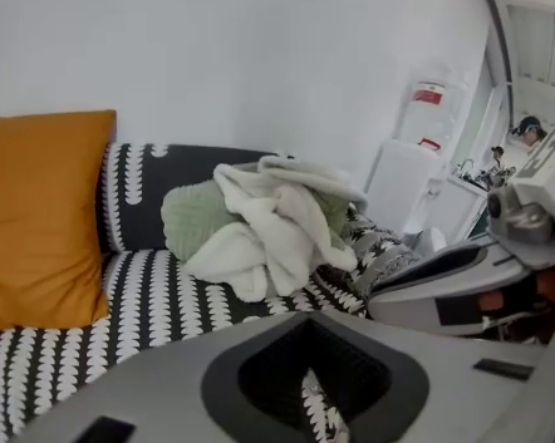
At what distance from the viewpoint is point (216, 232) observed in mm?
396

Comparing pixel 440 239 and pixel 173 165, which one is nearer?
pixel 173 165

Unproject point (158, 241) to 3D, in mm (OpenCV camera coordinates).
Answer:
(-359, 61, 529)

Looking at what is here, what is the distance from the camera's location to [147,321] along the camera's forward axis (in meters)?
0.325

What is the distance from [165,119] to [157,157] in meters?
0.115

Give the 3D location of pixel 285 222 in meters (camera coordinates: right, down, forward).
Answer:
(0.018, 0.003, 0.427)

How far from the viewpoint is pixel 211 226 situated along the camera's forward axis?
1.302 ft

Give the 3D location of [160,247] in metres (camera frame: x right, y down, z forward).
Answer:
(-0.363, 0.081, 0.541)

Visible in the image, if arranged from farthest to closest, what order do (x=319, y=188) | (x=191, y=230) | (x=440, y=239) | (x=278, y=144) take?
(x=440, y=239), (x=278, y=144), (x=319, y=188), (x=191, y=230)

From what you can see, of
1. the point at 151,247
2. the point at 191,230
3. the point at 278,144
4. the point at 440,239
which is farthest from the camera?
the point at 440,239

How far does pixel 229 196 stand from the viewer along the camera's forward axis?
425 millimetres

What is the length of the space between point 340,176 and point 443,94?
0.701 m

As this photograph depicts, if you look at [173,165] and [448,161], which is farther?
[448,161]

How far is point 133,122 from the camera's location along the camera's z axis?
0.434 m

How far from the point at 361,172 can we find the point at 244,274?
751 millimetres

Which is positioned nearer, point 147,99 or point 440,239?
point 147,99

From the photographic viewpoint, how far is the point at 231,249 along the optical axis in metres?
0.409

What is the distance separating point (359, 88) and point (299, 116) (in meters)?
0.304

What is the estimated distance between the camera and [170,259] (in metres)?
0.512

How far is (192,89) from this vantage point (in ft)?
1.499

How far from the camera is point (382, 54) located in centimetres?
57.3

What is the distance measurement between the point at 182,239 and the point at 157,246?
0.234 m

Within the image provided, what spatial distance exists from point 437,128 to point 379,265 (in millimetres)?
737
